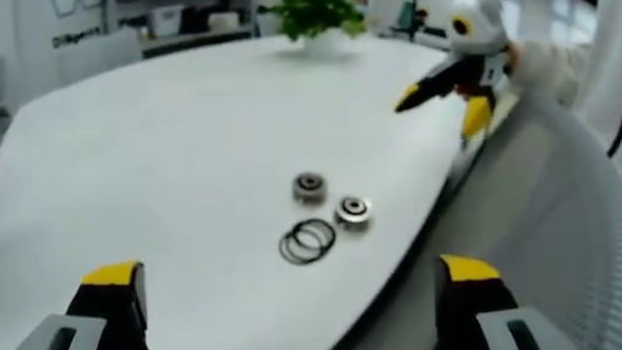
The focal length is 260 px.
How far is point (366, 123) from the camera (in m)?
0.48
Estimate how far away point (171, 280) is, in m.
0.20
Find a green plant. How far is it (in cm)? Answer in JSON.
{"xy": [311, 10], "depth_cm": 83.2}
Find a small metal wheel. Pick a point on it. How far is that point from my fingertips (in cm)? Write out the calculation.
Where the fingertips would meet: pixel (290, 264), depth ≈ 11.6 cm
Small metal wheel: pixel (311, 186), depth ≈ 29.5 cm
Ahead = object depth − fingertip depth = 29.5 − 11.6 = 17.9 cm
Right of the fingertips ≈ 2.9 cm
Down from the fingertips ≈ -0.9 cm
Straight-line distance = √(ahead² + right² + down²) = √(17.9² + 2.9² + (-0.9)²) = 18.2 cm
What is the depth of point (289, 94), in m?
0.62
